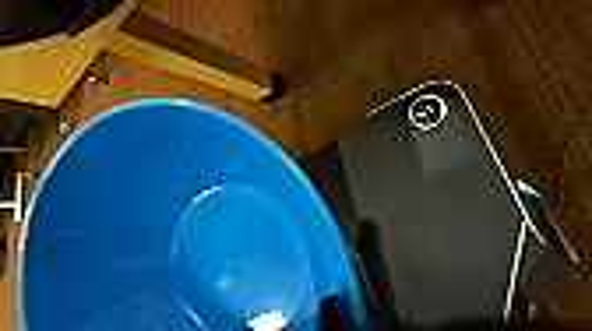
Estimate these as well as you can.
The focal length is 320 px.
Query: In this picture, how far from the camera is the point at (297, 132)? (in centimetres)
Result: ~104.0 centimeters
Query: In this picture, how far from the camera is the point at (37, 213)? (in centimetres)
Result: ~15.3 centimeters
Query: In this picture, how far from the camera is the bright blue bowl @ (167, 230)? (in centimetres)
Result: ~19.4 centimeters
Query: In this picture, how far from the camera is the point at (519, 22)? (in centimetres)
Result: ~67.5 centimeters
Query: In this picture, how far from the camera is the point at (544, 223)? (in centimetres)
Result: ~41.6 centimeters
